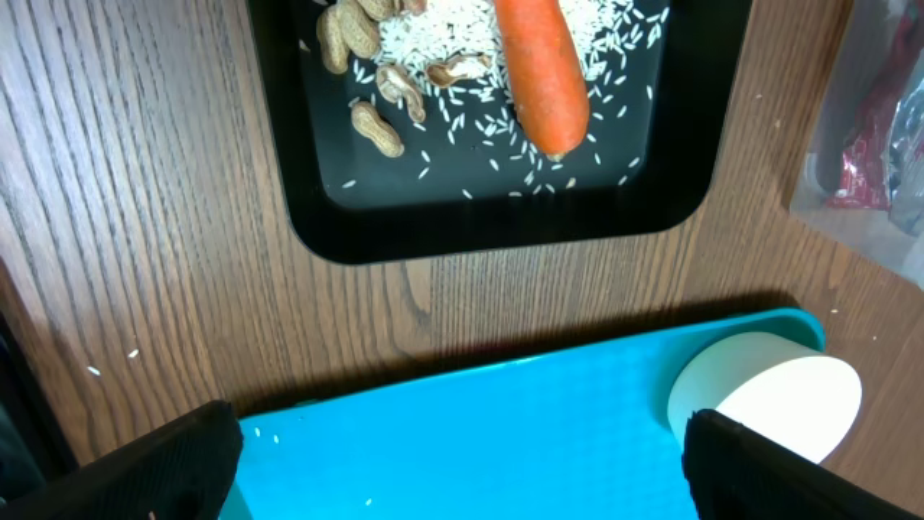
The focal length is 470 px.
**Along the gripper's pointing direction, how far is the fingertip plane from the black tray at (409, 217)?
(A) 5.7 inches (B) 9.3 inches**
(A) 5.7 inches

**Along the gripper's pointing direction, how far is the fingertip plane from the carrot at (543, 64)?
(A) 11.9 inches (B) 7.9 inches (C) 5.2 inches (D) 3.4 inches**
(C) 5.2 inches

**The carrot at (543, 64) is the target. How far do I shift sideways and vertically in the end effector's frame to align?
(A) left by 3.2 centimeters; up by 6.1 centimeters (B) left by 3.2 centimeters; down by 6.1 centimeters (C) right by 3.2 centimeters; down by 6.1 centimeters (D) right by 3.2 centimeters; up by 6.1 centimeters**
(D) right by 3.2 centimeters; up by 6.1 centimeters

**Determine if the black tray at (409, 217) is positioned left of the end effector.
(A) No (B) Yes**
(B) Yes

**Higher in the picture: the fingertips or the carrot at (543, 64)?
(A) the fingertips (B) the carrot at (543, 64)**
(B) the carrot at (543, 64)

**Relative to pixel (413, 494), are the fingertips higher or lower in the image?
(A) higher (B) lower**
(A) higher

